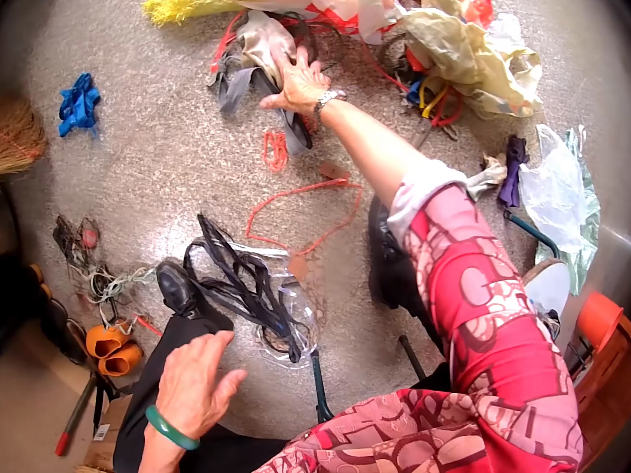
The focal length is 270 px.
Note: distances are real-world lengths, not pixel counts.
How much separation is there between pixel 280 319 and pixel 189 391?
1.307ft

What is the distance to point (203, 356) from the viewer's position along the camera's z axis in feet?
0.76

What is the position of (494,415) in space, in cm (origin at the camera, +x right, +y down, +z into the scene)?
(10.7, 9.9, 10.1)

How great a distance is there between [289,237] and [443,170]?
0.38 metres

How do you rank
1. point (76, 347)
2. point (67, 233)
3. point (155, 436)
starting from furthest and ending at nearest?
1. point (76, 347)
2. point (67, 233)
3. point (155, 436)

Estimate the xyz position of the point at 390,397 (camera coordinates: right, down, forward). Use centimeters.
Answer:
(7.3, 14.5, 20.6)

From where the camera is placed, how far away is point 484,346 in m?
0.14

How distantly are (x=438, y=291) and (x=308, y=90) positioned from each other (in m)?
0.29

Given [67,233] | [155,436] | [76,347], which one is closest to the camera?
[155,436]

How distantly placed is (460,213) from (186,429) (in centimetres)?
30.2

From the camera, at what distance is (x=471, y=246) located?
0.17m

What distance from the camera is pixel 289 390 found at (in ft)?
2.42

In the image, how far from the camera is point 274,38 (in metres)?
0.36

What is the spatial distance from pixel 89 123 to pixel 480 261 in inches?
26.20

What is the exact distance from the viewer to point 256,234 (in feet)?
1.76

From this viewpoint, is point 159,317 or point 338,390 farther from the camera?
point 338,390

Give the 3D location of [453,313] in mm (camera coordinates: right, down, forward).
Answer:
(100, 53, 167)

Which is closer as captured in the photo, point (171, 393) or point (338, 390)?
point (171, 393)

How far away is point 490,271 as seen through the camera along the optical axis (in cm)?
15.9

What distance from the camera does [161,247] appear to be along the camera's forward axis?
0.52 m

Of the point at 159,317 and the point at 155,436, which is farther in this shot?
the point at 159,317

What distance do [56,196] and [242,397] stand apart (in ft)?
2.67

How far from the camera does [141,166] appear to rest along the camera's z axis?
0.45m
